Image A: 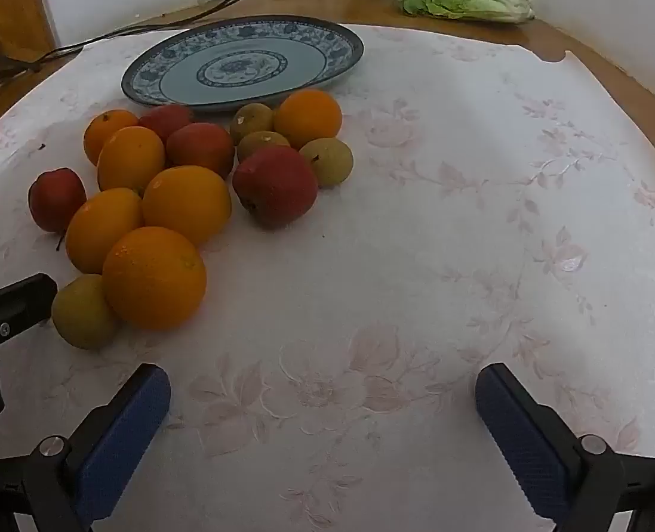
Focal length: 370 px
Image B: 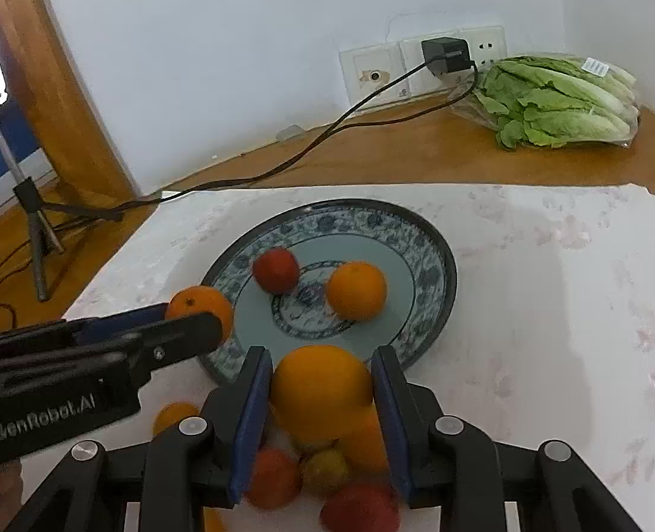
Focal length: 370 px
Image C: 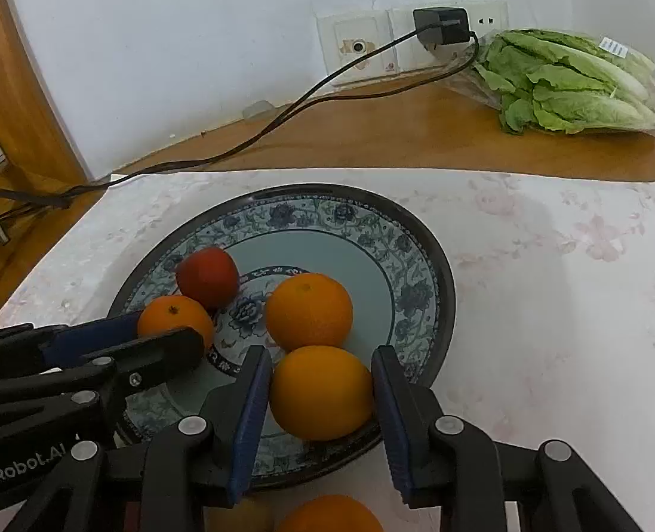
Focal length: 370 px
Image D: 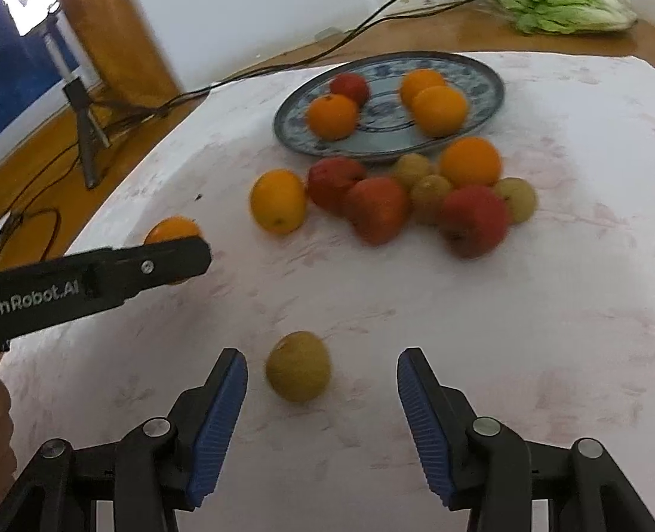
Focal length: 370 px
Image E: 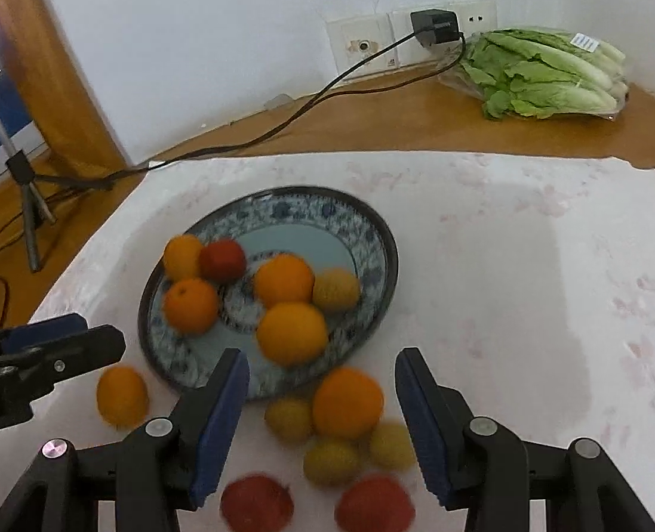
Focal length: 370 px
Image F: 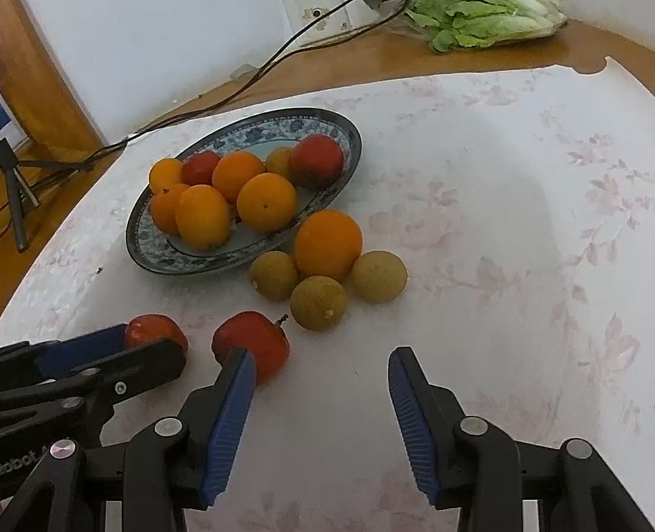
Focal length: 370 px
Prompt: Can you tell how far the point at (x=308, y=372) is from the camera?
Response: 6.1 in

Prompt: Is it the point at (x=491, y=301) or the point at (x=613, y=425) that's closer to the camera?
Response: The point at (x=613, y=425)

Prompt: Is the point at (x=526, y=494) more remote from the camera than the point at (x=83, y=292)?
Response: No

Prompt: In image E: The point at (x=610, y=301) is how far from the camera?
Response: 6.7 in

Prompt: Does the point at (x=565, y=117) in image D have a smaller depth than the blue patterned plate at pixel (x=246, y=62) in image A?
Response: Yes

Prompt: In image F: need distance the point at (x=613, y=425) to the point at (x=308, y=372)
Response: 5.1 in

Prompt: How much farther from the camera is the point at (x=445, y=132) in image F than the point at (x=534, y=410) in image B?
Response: 3.3 in

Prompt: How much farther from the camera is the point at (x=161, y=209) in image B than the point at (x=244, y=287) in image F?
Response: 8.9 in

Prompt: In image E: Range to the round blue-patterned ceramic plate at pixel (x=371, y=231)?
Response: 9.4 in

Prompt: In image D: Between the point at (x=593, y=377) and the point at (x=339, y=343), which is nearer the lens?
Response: The point at (x=593, y=377)

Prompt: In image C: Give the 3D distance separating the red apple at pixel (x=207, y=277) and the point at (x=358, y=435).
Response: 4.0 in

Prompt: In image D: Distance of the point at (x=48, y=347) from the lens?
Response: 8.3 in

